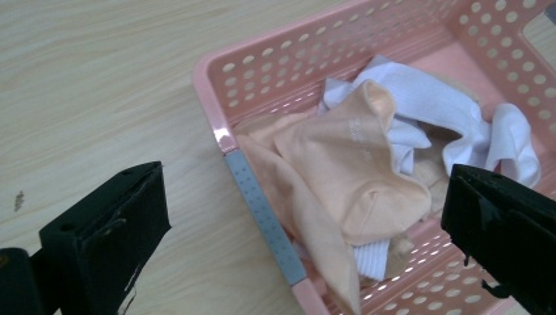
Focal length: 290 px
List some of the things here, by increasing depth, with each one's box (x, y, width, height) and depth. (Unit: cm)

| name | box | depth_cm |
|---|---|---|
| white sock | [353, 239, 36, 42] | 20.8 |
| beige cloth | [235, 81, 196, 233] | 21.7 |
| beige cloth | [413, 123, 46, 95] | 23.3 |
| pink plastic basket | [194, 0, 362, 314] | 28.7 |

